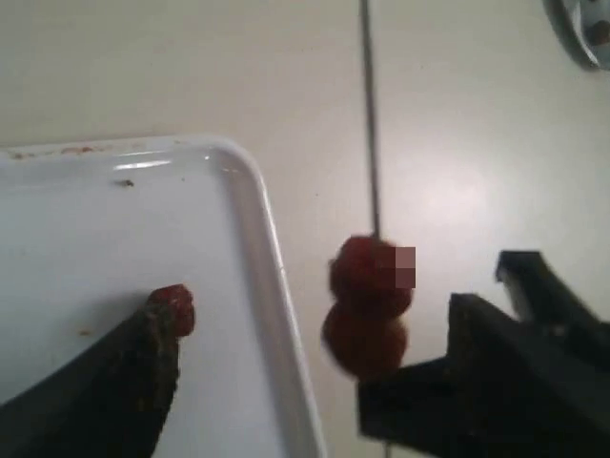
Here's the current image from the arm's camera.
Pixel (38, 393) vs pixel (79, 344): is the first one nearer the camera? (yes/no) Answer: Yes.
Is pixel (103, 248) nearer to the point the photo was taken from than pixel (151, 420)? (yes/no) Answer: No.
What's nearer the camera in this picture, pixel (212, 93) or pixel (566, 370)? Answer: Pixel (566, 370).
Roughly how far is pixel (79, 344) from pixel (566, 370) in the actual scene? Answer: Around 18.3 cm.
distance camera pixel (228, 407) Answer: Around 23.5 cm.
